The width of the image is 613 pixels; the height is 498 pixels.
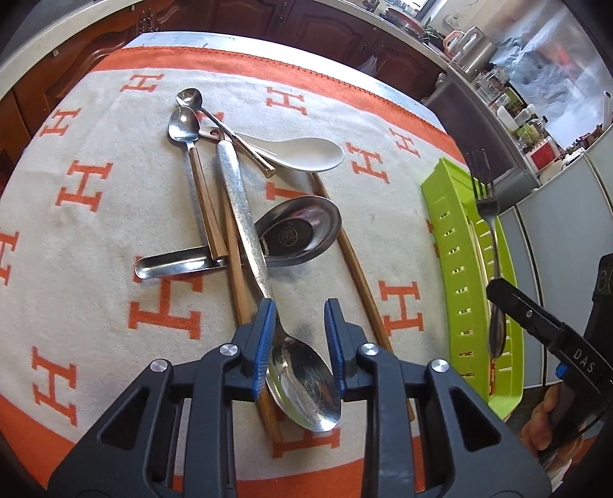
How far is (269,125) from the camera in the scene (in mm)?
203

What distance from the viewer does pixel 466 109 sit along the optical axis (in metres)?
0.650

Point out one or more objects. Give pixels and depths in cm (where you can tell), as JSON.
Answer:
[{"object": "large steel spoon", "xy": [303, 383], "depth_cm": 10.9}, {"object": "white ceramic spoon", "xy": [307, 153], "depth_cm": 18.1}, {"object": "green tray", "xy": [460, 268], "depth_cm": 18.6}, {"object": "flat steel ladle", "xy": [297, 230], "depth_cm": 14.3}, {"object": "cream cloth", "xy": [96, 238]}]

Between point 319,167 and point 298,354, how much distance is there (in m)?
0.130

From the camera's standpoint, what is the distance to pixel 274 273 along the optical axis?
0.149m

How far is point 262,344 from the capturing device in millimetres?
83

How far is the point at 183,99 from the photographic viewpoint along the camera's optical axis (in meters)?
0.173

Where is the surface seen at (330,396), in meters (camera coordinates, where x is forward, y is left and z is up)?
(0.107, -0.016, -0.084)

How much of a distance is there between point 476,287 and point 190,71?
0.377 metres

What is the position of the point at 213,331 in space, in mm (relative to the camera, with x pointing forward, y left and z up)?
(122, 50, -52)

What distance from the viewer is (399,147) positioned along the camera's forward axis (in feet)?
0.898

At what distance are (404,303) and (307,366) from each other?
0.102 meters

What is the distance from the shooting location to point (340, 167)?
0.212m

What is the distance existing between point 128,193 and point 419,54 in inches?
44.87

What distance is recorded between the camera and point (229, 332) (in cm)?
12.5

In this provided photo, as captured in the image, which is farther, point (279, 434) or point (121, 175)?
point (121, 175)

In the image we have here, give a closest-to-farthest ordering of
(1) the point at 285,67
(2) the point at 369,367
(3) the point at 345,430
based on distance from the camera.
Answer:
(2) the point at 369,367
(3) the point at 345,430
(1) the point at 285,67

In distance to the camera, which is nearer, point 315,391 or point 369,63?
point 315,391
